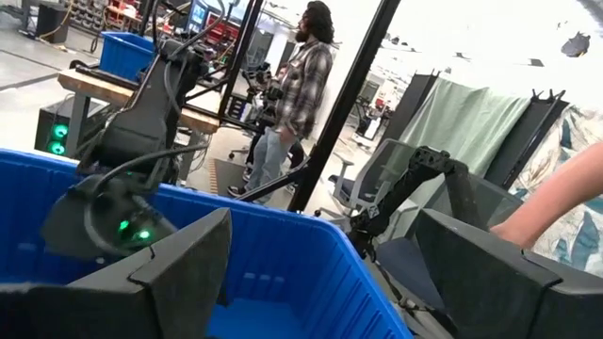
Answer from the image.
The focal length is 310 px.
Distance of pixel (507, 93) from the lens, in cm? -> roughly 224.4 cm
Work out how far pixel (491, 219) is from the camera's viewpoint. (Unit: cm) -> roughly 173.7 cm
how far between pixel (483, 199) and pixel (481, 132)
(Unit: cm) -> roughly 75.6 cm
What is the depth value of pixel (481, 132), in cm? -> roughly 227.9 cm
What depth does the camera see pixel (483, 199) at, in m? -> roughly 1.755 m
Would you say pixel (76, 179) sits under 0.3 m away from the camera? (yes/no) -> no
